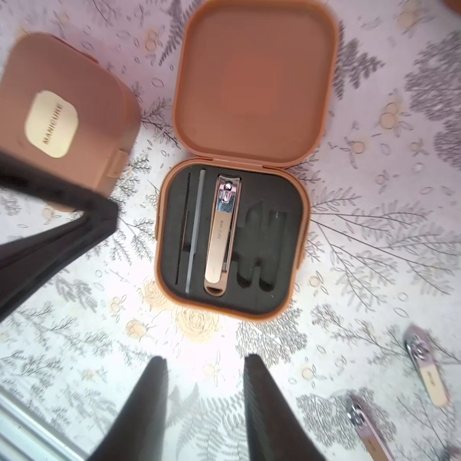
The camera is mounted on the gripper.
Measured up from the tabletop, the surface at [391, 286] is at 0.0 cm.
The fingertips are 12.0 cm off the tabletop.
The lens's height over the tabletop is 20.7 cm.
